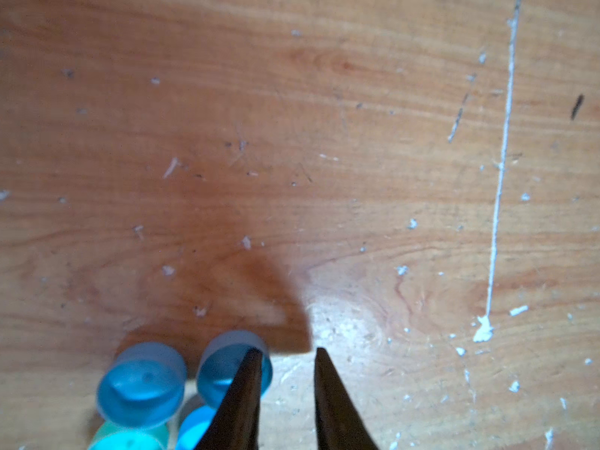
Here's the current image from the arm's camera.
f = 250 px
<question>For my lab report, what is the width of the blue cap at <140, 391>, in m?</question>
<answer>0.026 m</answer>
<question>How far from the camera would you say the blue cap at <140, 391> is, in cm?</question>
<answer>8.4 cm</answer>
